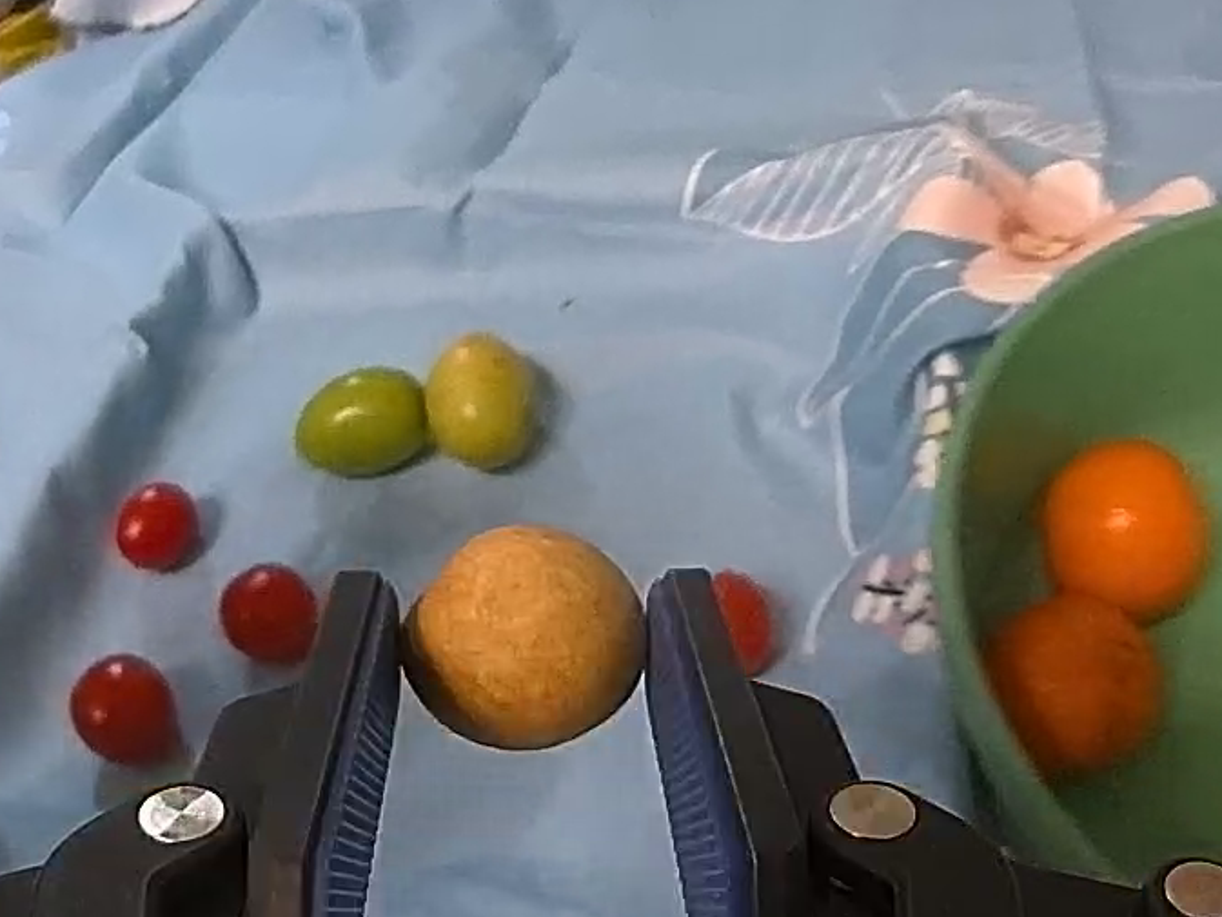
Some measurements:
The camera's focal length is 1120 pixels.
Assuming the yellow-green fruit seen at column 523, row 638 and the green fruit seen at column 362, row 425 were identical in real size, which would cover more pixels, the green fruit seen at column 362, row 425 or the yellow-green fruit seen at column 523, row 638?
the yellow-green fruit
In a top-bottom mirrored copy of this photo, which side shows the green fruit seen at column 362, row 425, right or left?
left
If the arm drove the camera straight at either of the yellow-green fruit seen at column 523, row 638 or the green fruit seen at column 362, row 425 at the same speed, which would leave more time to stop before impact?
the green fruit
